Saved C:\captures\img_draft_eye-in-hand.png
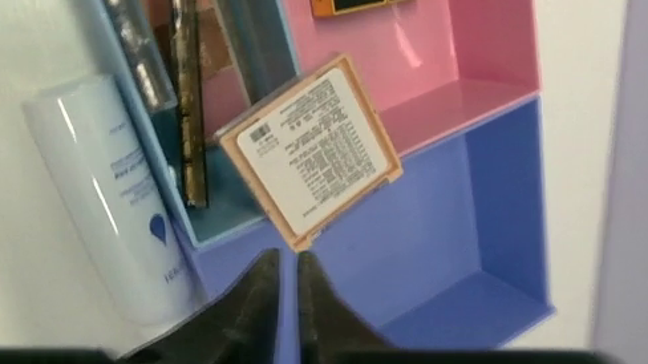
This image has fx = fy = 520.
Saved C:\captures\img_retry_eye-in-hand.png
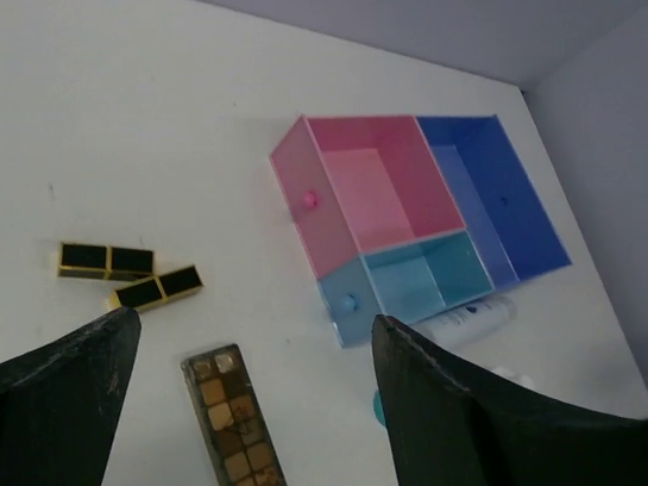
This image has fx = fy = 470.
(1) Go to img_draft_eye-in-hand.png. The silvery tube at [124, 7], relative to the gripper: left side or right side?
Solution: I'm going with left.
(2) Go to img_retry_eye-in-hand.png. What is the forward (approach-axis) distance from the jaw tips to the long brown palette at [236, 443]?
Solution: 0.050 m ahead.
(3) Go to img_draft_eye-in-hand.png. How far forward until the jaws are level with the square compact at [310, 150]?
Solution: 0.088 m in the pointing direction.
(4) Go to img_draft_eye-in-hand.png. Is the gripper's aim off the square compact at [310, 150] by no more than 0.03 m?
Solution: No.
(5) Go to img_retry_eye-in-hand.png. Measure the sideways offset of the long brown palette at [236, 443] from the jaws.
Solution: I'd say 0.023 m to the left.
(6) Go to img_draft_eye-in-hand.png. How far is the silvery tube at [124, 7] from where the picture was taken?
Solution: Roughly 0.200 m.
